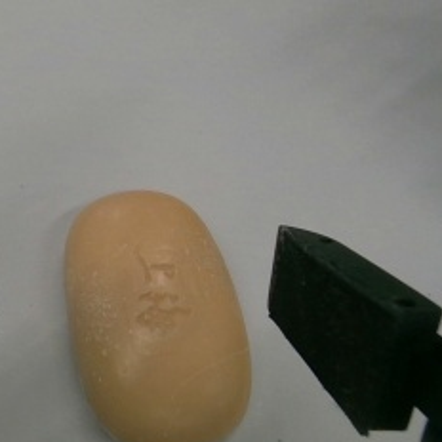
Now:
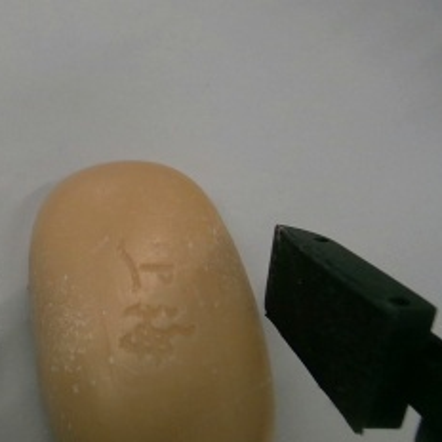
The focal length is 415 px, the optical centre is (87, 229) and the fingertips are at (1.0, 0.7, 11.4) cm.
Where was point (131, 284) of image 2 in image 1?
[144, 279]
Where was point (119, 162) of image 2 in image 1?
[131, 191]
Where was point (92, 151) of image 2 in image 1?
[108, 183]
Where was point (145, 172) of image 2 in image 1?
[152, 198]
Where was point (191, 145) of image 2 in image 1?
[187, 179]
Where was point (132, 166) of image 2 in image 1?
[142, 193]
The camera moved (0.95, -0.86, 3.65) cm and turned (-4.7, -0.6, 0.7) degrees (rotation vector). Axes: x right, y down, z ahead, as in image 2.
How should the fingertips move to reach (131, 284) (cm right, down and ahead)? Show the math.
Match in image 1: (144, 279)
Lens distortion: small
Without the rotation = (144, 279) rotated by (4.7, 0.6, -0.7) degrees = (148, 244)
Shift in y = 244 − 284 = -40 px
Pixels from centre = 244 − 229 = 15 px
Depth = (focal length × move down − pixels from centre × move ahead) / shift = (415 × (-0.86) − 15 × 3.65) / (-40) = (-356.9 − 54.75) / (-40) = -411.65 / (-40) = 10.3 cm
Right of the camera = (x − centre x) × depth / focal length = (131 − 87) × 10.3 / 415 = 1.1 cm
Down from the camera = (y − centre y) × depth / focal length = (284 − 229) × 10.3 / 415 = 1.4 cm
From the fingertips = (right, down, depth) − fingertips = (1.1, 1.4, 10.3) − (1.0, 0.7, 11.4) = (0.1, 0.7, -1.1) cm
Between the fingers? yes
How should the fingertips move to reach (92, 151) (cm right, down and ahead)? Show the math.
Match in image 1: (108, 183)
Lens distortion: small
Without the rotation = (108, 183) rotated by (4.7, 0.6, -0.7) degrees = (112, 148)
Shift in x = 112 − 92 = 20 px
Pixels from centre = 112 − 87 = 25 px
Depth = (focal length × move right − pixels from centre × move ahead) / shift = (415 × 0.95 − 25 × 3.65) / 20 = (394.25 − 91.25) / 20 = 303 / 20 = 15.2 cm
Right of the camera = (x − centre x) × depth / focal length = (92 − 87) × 15.2 / 415 = 0.2 cm
Down from the camera = (y − centre y) × depth / focal length = (151 − 229) × 15.2 / 415 = -2.9 cm
From the fingertips = (right, down, depth) − fingertips = (0.2, -2.9, 15.2) − (1.0, 0.7, 11.4) = (-0.8, -3.6, 3.8) cm
Between the fingers? no
